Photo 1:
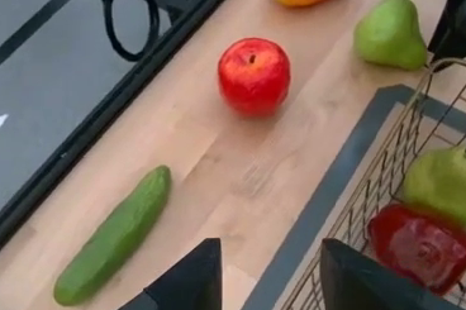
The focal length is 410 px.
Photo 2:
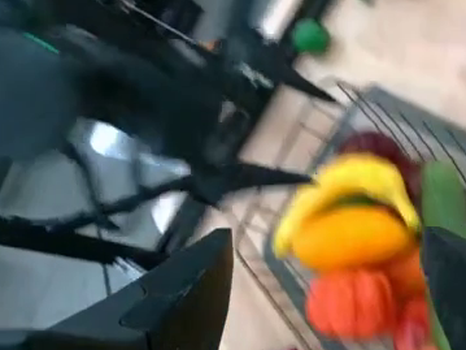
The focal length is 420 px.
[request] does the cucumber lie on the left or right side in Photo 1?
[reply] left
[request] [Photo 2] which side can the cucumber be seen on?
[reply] right
